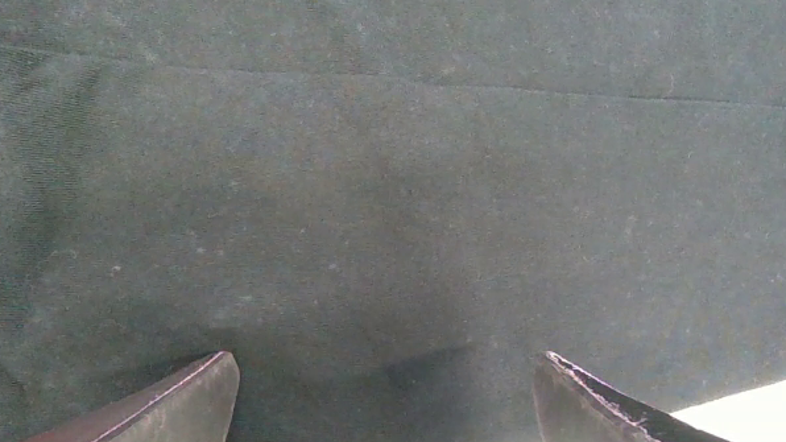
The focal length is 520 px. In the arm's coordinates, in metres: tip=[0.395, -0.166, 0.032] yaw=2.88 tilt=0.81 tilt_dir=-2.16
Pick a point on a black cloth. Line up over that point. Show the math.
Black cloth: pixel (385, 181)
Spot straight below the gripper: (365, 349)
Offset right in the image ≈ 0.006 m
Offset up in the image ≈ 0.053 m
Image right, in the arm's axes = (cos(yaw), sin(yaw)) = (cos(2.88), sin(2.88)) = (-0.966, 0.259)
Image up, in the arm's axes = (-sin(yaw), cos(yaw)) = (-0.259, -0.966)
Move = offset right × image right + offset up × image up = 0.006 × (-0.966, 0.259) + 0.053 × (-0.259, -0.966) = (-0.020, -0.050) m
New position = tip + move = (0.395, -0.166) + (-0.020, -0.050) = (0.375, -0.216) m
Distance to move = √((-0.020)² + (-0.050)²) = 0.054 m
Lined up already (within 0.02 m)? 0.054 ≥ 0.02, so no
